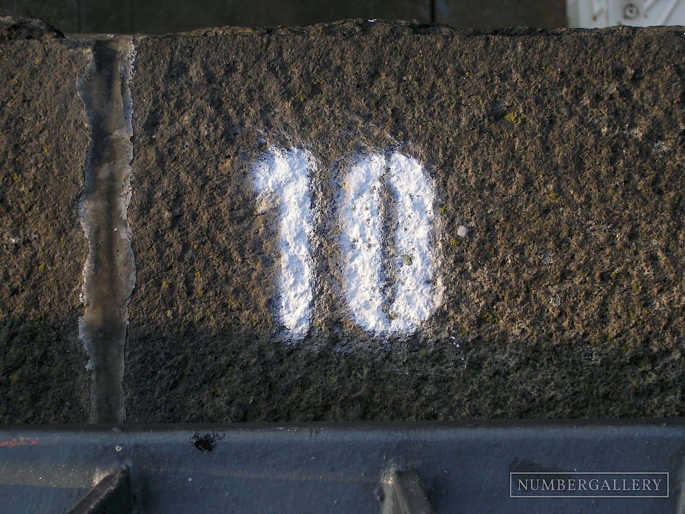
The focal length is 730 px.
Find the depth of the grey mortar seam. [cm] Round it.

58

Where along the depth axis is the white painted number 10, counting from the camera? [cm] Round it.

57

Distance from camera to the spot at pixel <128, 412>: does it exceed 90 cm?

nope

From this vantage point, how far off is the spot at pixel <85, 110>? [cm] Round it.

59

What's the depth to the spot at pixel <316, 68>? [cm] Round it.

58

Checking: how far is the spot at pixel <130, 53> from my camera right now? [cm] Round it.

59

